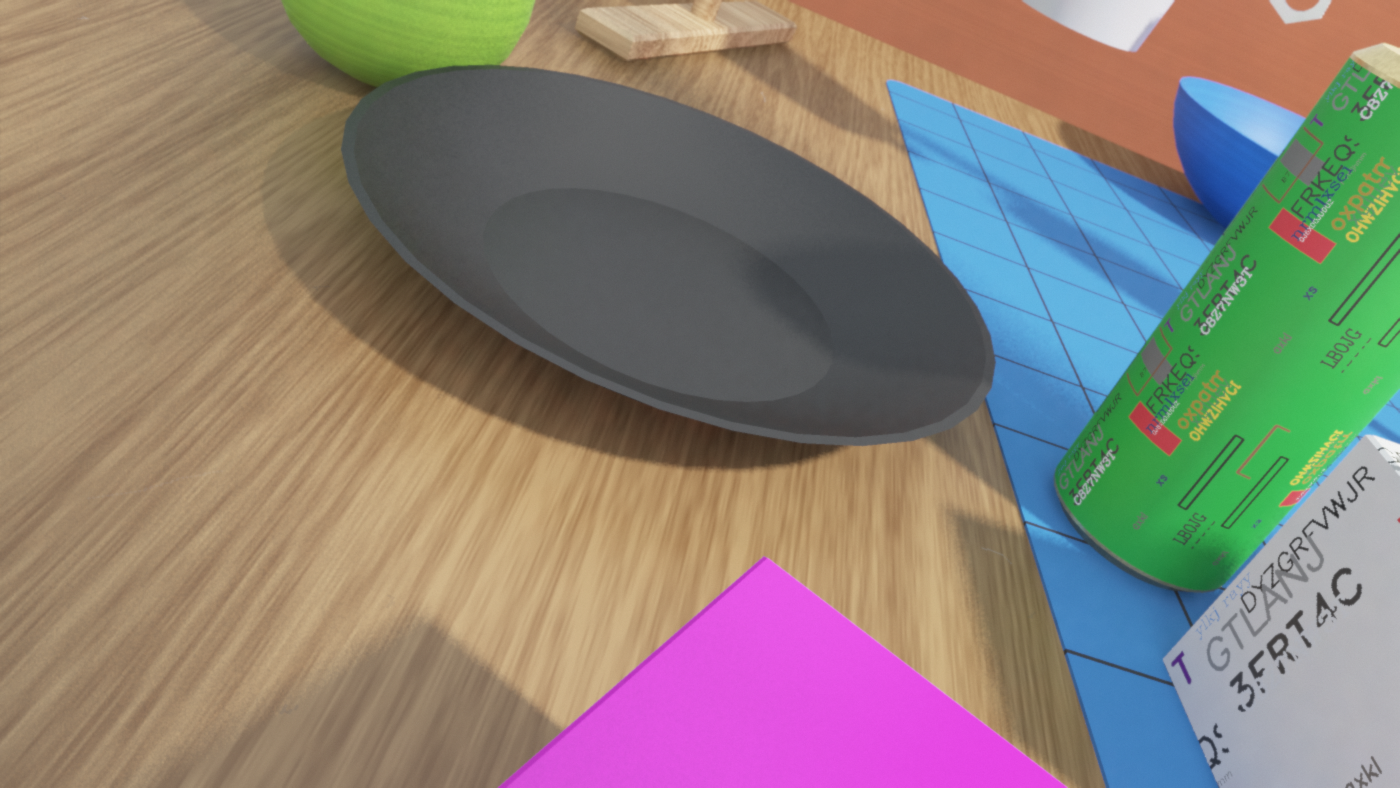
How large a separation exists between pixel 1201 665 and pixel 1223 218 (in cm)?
43.1

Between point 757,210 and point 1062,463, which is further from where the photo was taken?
point 757,210

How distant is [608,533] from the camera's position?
0.224 metres

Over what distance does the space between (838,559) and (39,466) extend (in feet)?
0.523

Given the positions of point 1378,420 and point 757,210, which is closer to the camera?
point 757,210

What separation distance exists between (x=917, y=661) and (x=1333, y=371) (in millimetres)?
115

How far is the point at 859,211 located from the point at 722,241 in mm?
51

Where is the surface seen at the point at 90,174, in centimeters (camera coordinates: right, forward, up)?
(-14.7, 25.9, 5.3)

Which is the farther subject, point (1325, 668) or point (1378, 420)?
point (1378, 420)

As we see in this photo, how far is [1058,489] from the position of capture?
29.5 cm

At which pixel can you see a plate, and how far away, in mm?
(668, 255), 327 mm

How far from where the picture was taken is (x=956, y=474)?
11.58 inches

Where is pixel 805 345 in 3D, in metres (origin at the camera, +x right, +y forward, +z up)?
(0.031, 0.313, 0.014)

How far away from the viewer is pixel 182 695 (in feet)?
0.529

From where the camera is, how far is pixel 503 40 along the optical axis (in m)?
0.341

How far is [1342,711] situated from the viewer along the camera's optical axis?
0.204 m

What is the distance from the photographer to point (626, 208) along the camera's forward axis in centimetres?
34.3

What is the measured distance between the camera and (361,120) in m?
0.277
